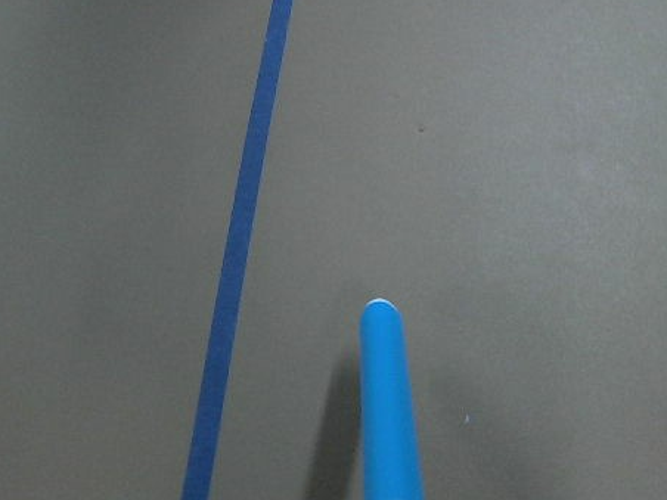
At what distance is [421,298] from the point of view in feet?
0.91

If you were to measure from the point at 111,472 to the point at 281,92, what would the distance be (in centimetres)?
17.8

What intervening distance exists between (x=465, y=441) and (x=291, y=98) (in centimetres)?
16.8

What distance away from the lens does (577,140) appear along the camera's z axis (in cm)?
29.8

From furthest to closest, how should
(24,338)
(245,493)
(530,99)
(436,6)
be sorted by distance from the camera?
(436,6) → (530,99) → (24,338) → (245,493)

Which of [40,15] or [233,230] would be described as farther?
[40,15]

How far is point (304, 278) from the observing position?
282mm

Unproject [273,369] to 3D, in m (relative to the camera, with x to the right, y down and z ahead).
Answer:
(-0.023, 0.047, 0.269)

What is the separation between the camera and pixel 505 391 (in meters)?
0.26

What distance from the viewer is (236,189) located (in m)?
0.30

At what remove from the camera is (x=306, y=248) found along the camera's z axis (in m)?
0.29

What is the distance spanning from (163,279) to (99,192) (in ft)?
0.17

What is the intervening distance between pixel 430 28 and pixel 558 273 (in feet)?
0.43

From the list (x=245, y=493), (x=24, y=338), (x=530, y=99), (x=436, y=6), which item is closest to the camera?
(x=245, y=493)

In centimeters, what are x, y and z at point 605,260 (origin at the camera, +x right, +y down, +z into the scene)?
(11.2, 0.4, 27.8)

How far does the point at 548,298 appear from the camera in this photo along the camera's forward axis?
0.897ft

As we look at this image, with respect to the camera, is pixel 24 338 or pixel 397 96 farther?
pixel 397 96

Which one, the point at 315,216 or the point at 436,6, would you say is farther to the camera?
the point at 436,6

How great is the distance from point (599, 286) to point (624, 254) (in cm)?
1.8

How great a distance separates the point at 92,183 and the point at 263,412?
129 millimetres

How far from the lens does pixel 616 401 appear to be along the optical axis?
25.8cm

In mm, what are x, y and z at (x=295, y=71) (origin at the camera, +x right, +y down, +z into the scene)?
(-18, -84, 319)

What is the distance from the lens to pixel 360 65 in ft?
1.04
